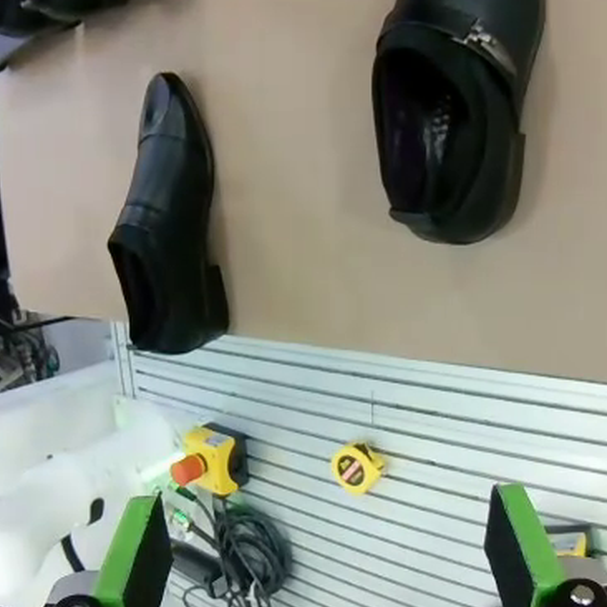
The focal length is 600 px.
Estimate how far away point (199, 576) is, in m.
0.93
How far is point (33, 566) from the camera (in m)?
0.68
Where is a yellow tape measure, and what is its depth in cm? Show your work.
Position in the image: (357, 465)
Opposite edges: (339, 451), (372, 483)
Apparent size = sqrt((372 - 339)^2 + (483 - 451)^2) = 46 px
Real size: about 5.5 cm
Distance from the camera = focal length * real size / apparent size = 600 * 5.5 / 46 = 71.7 cm
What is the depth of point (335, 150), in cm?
47.9
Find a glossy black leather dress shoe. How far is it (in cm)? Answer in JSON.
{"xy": [463, 25], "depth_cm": 31.4}
